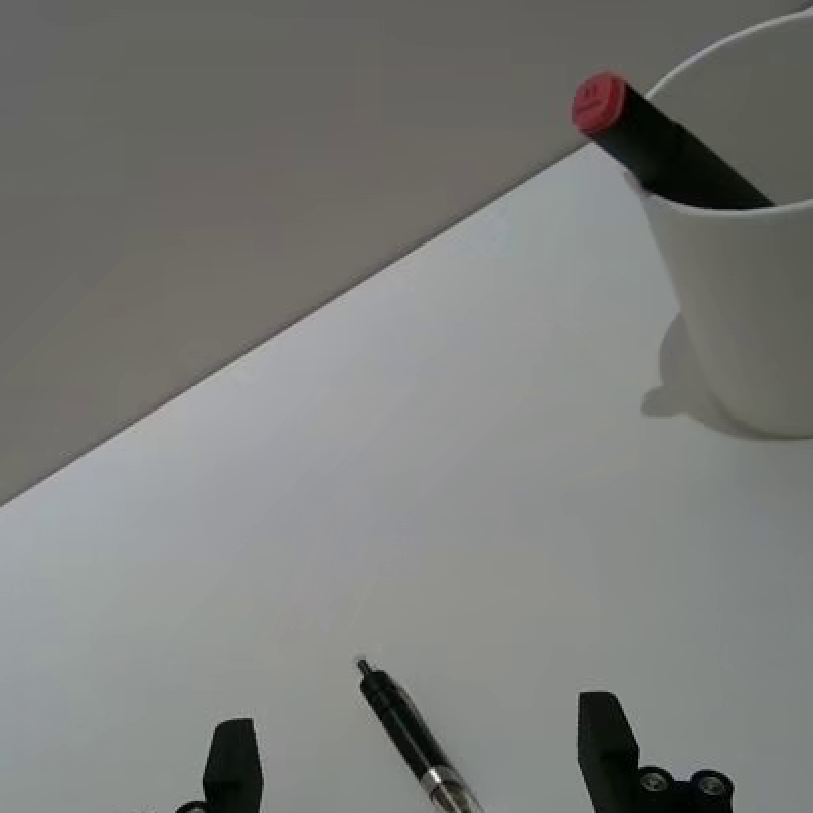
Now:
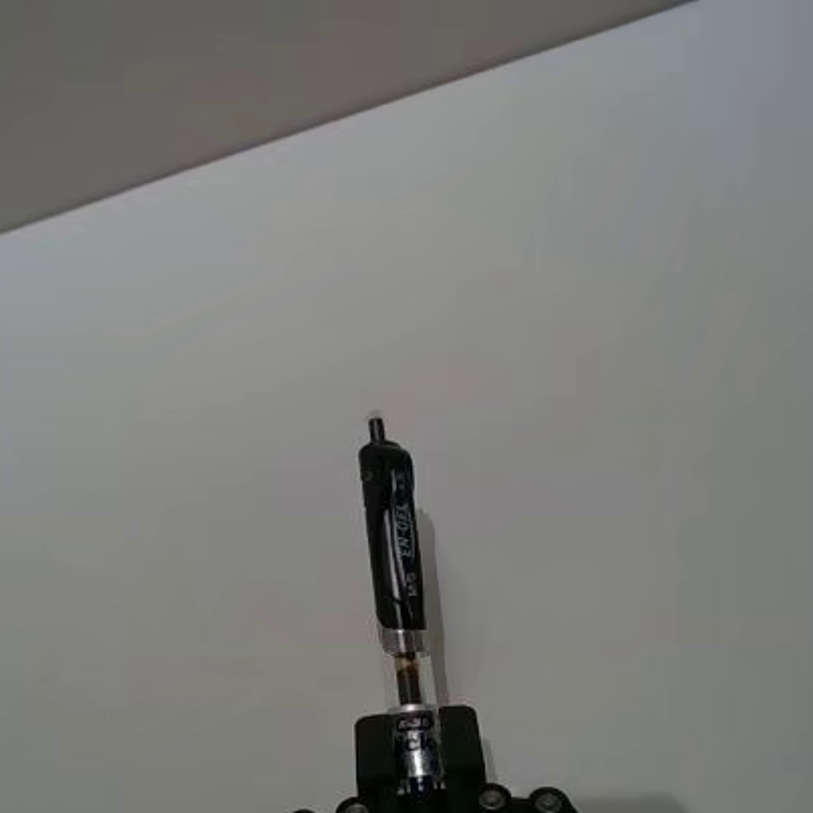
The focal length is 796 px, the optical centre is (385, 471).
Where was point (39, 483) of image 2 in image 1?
[58, 705]
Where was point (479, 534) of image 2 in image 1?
[390, 665]
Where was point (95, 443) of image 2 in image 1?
[96, 662]
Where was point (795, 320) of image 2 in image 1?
[599, 439]
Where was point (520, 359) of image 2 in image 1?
[403, 518]
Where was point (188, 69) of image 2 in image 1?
[122, 353]
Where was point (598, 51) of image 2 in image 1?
[431, 258]
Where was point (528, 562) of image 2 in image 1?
[428, 679]
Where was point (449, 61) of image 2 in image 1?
[321, 293]
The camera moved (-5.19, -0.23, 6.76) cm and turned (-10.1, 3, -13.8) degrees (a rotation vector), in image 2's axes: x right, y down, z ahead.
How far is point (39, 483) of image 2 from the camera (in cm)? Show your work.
In image 1: (58, 705)
Lens distortion: small
With the camera's turn undone = (58, 705) rotated by (10.1, -3, 13.8) degrees = (-12, 475)
Shift in x = -12 - 39 = -51 px
Pixels from centre = -12 - 385 = -397 px
Depth = (focal length * move right - pixels from centre * move ahead) / shift = (796 * (-5.19) - (-397) * 6.76) / (-51) = (-4131.24 - (-2683.72)) / (-51) = -1447.52 / (-51) = 28.4 cm
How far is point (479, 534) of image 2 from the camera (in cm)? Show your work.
In image 1: (390, 665)
Lens distortion: small
With the camera's turn undone = (390, 665) rotated by (10.1, -3, 13.8) degrees = (320, 513)
Shift in x = 320 - 479 = -159 px
Pixels from centre = 320 - 385 = -65 px
Depth = (focal length * move right - pixels from centre * move ahead) / shift = (796 * (-5.19) - (-65) * 6.76) / (-159) = (-4131.24 - (-439.4)) / (-159) = -3691.84 / (-159) = 23.2 cm
